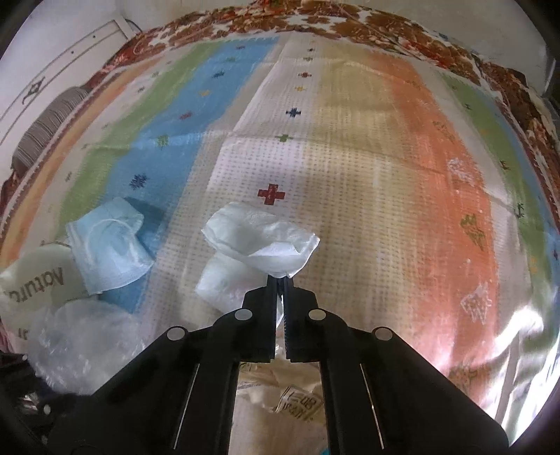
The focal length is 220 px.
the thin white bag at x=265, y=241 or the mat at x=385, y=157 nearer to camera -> The thin white bag.
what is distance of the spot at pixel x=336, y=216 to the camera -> Around 0.154 m.
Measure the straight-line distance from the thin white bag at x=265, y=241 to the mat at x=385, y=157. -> Around 0.138 m.
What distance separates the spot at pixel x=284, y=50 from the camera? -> Around 0.321 m.
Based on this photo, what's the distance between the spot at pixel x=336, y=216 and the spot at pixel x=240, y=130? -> Around 0.131 m.
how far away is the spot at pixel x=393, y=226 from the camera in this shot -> Around 0.146 m.
